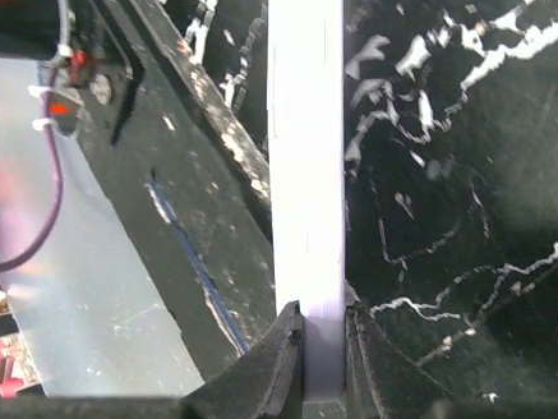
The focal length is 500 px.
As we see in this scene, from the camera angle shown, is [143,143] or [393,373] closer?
[393,373]

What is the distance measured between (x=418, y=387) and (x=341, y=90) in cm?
7.0

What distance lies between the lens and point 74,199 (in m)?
0.447

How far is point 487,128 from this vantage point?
0.521ft

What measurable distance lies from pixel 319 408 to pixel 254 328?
0.058 metres

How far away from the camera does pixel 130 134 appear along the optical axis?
35.4 cm

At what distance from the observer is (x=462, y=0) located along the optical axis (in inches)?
6.30

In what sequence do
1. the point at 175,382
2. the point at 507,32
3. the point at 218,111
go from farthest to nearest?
1. the point at 175,382
2. the point at 218,111
3. the point at 507,32

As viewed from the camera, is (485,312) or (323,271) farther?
(485,312)

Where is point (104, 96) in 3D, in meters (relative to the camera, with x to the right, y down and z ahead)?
(-0.116, -0.075, 0.355)

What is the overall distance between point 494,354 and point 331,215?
0.091 m

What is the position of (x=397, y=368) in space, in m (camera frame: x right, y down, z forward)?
(0.022, 0.030, 0.090)

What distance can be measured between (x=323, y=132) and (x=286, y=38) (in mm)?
23

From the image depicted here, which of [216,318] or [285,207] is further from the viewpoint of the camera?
[216,318]

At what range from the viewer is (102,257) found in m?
0.420

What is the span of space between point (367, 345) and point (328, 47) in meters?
0.069

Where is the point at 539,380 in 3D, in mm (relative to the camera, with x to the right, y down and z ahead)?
(86, 56, 154)

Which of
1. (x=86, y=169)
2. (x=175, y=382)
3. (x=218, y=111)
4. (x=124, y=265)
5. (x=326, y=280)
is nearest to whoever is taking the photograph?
(x=326, y=280)

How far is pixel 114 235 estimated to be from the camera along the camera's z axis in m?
0.395

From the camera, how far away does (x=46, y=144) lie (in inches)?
18.80

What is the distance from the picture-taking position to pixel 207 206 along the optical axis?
29.8cm

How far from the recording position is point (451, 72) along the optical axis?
0.544 ft

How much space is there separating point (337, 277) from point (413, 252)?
2.91 inches
